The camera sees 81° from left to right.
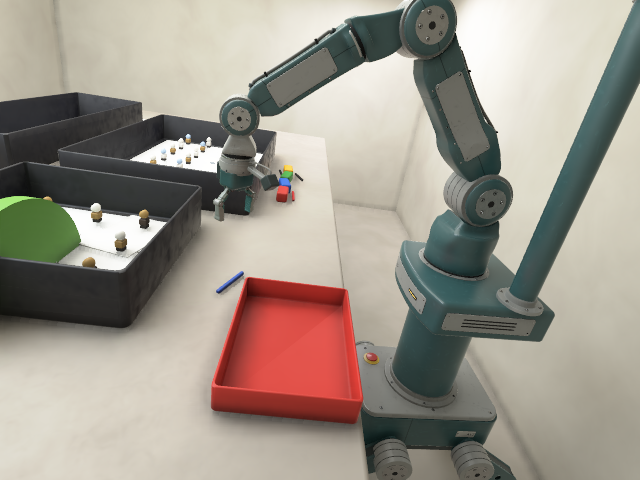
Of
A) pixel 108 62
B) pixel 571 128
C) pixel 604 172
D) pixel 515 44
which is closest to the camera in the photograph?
pixel 604 172

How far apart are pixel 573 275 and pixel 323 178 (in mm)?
1055

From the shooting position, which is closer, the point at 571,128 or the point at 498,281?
the point at 498,281

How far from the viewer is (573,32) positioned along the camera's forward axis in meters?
1.477

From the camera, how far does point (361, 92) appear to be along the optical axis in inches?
128.47

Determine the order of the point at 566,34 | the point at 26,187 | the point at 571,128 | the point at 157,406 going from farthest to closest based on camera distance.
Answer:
the point at 566,34, the point at 571,128, the point at 26,187, the point at 157,406

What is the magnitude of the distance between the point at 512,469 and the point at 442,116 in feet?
4.394

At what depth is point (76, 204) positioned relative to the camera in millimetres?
1059

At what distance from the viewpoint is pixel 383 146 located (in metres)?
3.466

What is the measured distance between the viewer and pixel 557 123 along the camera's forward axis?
4.923 feet

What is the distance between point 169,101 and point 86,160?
2.448 metres

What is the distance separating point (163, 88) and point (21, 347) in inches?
123.86

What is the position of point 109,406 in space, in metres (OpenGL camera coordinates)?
(-0.297, -0.235, -0.527)

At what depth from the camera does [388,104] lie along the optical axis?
10.854 feet

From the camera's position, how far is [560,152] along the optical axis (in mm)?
1461

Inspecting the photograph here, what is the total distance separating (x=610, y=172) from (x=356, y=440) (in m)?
1.227

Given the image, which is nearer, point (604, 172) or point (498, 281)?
point (498, 281)

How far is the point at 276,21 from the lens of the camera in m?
3.025

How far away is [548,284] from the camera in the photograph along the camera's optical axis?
1.430 m

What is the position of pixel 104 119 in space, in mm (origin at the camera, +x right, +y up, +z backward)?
(-967, 541, -1677)

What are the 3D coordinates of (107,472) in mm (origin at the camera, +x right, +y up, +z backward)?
(-255, -279, -449)

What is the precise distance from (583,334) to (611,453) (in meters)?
0.343

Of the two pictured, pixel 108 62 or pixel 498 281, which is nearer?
pixel 498 281
